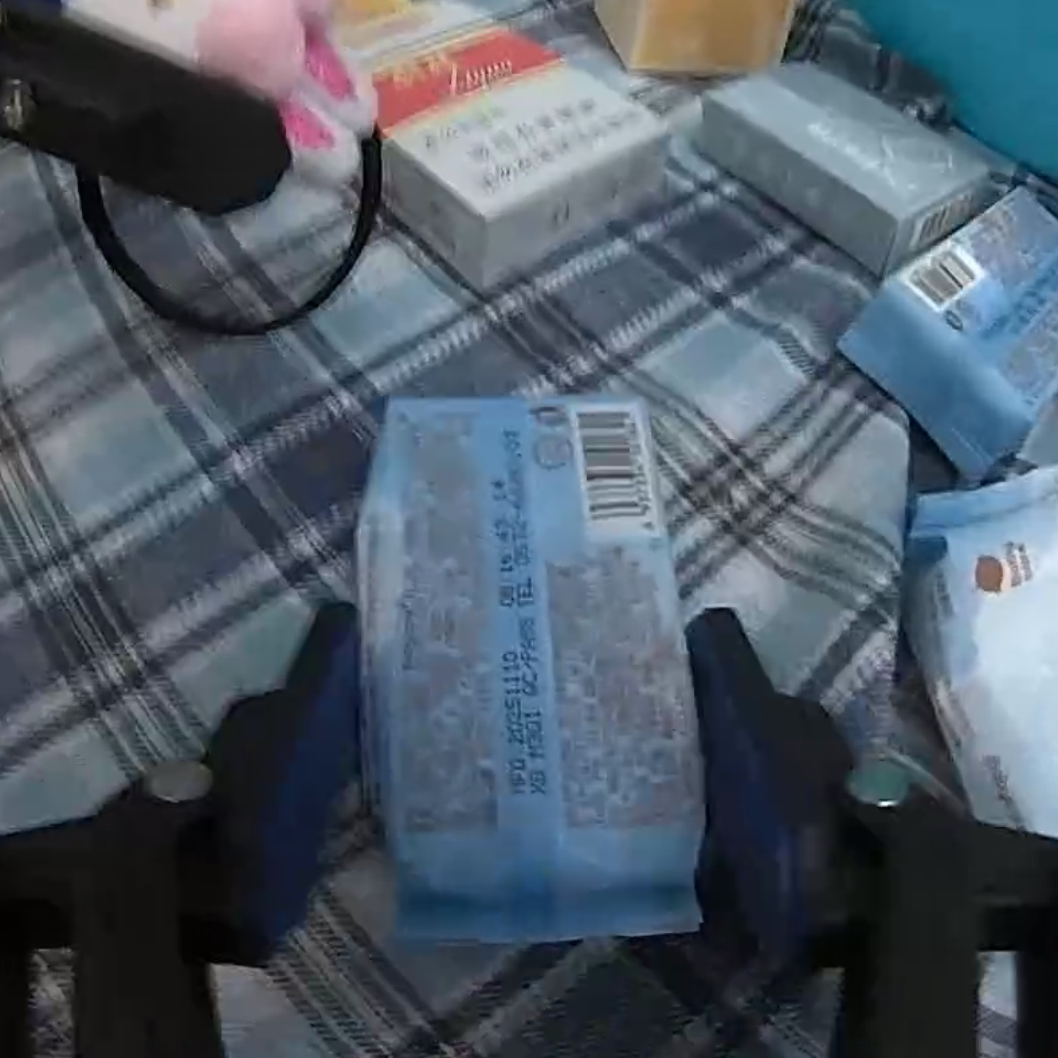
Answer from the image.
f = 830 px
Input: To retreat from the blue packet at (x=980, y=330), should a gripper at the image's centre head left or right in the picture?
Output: Left.
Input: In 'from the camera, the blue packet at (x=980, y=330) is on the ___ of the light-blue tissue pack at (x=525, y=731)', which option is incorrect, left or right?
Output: Left.
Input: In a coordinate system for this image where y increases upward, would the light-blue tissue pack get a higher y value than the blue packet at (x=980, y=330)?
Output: No.
